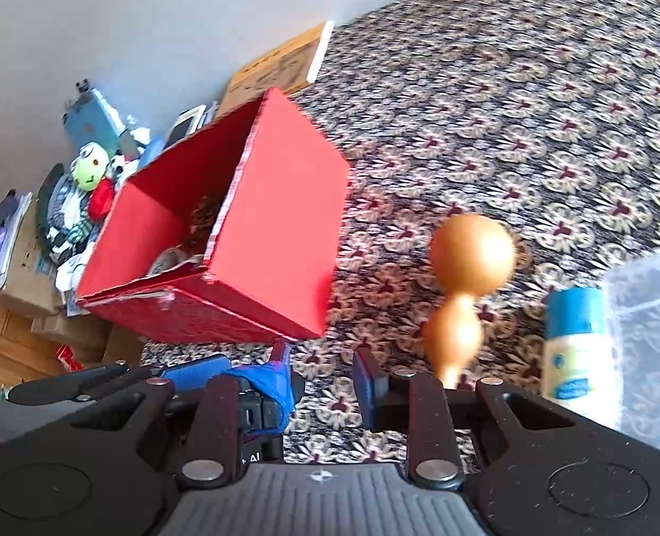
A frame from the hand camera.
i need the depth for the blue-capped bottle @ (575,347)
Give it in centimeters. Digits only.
19.1
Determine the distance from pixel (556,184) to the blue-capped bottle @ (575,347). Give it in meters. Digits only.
0.132
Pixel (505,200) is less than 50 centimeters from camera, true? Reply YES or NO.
YES
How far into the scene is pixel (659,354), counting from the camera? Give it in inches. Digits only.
6.7
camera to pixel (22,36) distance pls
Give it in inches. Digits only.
26.4
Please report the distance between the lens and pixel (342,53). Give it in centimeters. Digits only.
55.5
